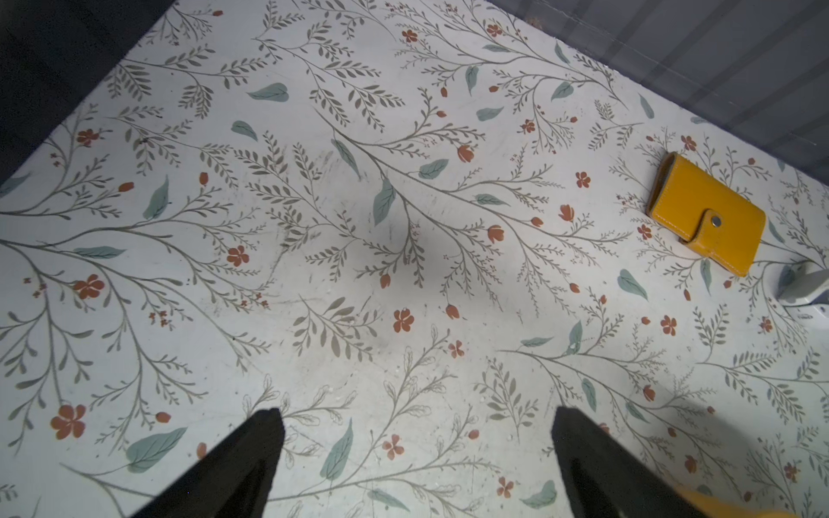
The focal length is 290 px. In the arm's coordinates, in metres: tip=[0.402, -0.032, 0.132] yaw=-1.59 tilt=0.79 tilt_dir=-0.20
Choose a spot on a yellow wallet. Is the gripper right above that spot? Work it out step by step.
Yellow wallet: pixel (718, 222)
Where the gripper would land: (384, 387)
Error right in the picture ≈ 0.301 m
Error up in the picture ≈ 0.128 m
Picture right, in the arm's axes = (cos(yaw), sin(yaw)) = (cos(-1.59), sin(-1.59)) = (-0.019, -1.000)
Picture up, in the arm's axes = (-sin(yaw), cos(yaw)) = (1.000, -0.019)
Move = error right × picture right + error up × picture up = 0.301 × (-0.019, -1.000) + 0.128 × (1.000, -0.019) = (0.122, -0.303) m
Goal = tip + move = (0.402, -0.032) + (0.122, -0.303) = (0.524, -0.335) m
Distance to move = √(0.122² + (-0.303)²) = 0.327 m
Lined up (within 0.02 m)? 0.327 ≥ 0.02, so no
